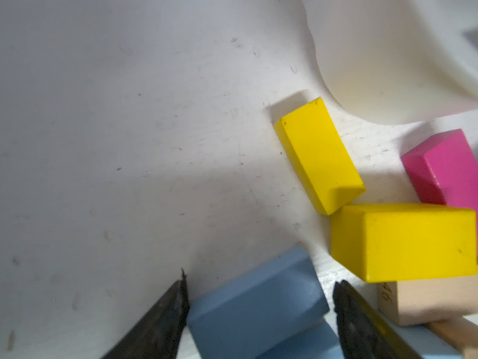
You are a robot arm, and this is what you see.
Suppose a hand passes sideways just in front of the lens, blocking the blue bar located at (256,304) later than the yellow block located at (404,242). From which side, left or right, did it enter?
A. left
B. right
B
Scanning the image from left to right, is the blue bar located at (256,304) passed before the yellow block located at (404,242)?
A. no
B. yes
B
